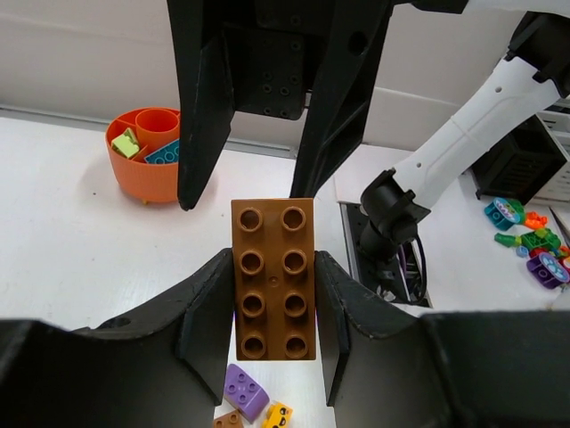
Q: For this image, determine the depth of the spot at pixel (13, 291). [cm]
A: 42.6 centimeters
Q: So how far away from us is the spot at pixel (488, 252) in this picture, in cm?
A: 65.1 centimeters
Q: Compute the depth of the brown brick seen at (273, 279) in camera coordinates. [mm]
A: 141 millimeters
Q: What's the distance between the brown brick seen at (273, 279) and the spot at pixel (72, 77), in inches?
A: 28.8 inches
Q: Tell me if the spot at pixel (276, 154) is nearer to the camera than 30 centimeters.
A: No
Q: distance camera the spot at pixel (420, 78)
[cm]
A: 69.8 centimeters
